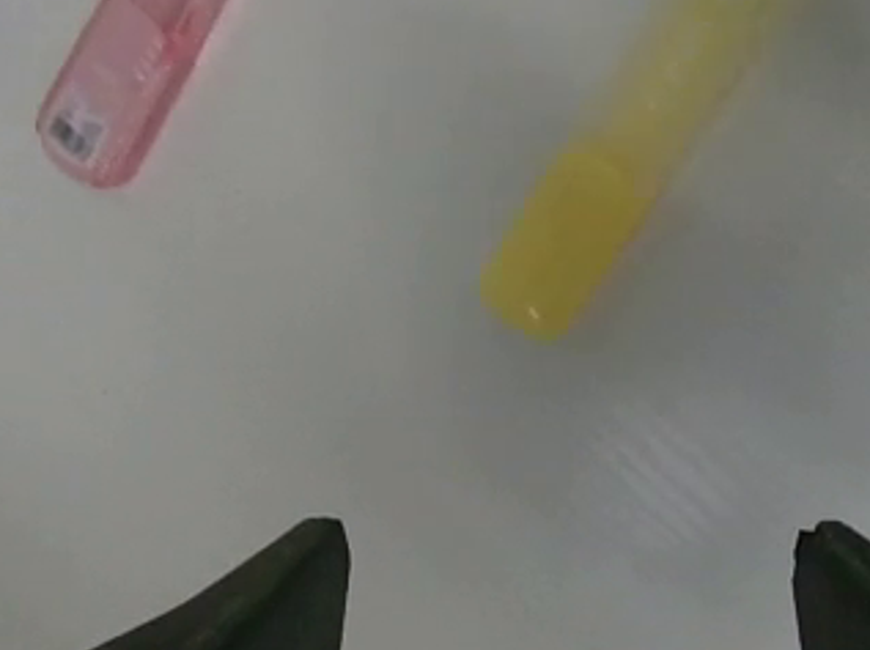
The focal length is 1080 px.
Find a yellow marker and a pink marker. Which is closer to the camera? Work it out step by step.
Yellow marker: at (698, 42), depth ≈ 21.8 cm
Pink marker: at (133, 58), depth ≈ 26.0 cm
Depths: 21.8 < 26.0
Closer: yellow marker
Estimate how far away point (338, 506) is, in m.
0.286
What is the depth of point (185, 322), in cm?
28.6
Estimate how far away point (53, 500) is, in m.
0.317
